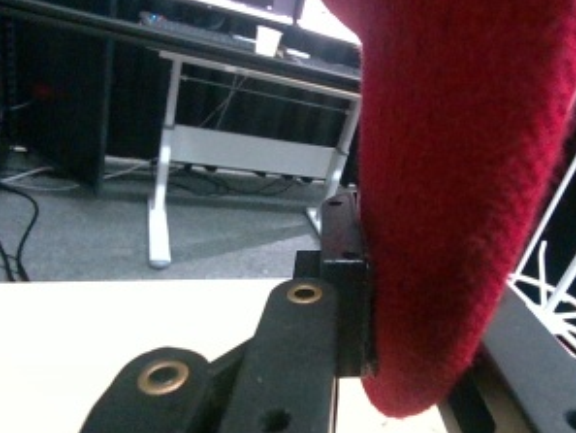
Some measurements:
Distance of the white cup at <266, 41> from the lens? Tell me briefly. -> The camera is 4.4 feet from the white cup at <266, 41>.
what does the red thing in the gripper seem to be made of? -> soft, fuzzy fabric
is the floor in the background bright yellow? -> no, the floor is grey.
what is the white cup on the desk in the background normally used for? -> it's normally used for holding a drink.
